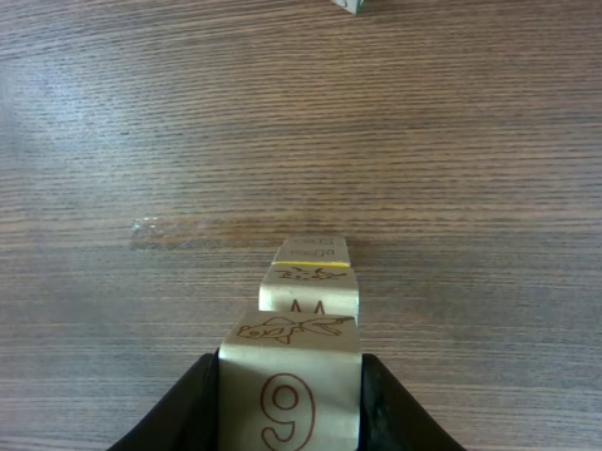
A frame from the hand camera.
[INFO] camera range to the point at 513,308: 211 mm
[INFO] estimated depth of the point at 281,226: 212 mm
[INFO] the point at 164,285 depth value: 222 mm
